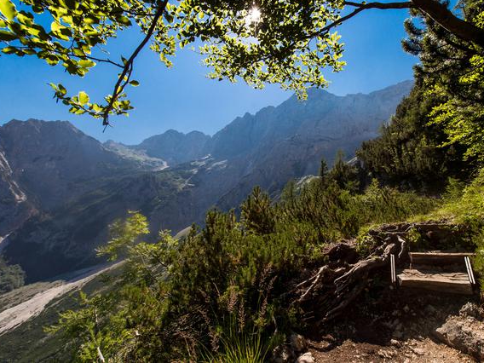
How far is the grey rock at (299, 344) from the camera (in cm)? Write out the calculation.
Edges: (297, 333), (297, 352)
True size: about 28.3 cm
Size in pixels = 352 - 333 = 19 px
Focal length: about 240 px
Distance = focal length * true size / size in pixels = 240 * 28.3 / 19 = 357.5 cm
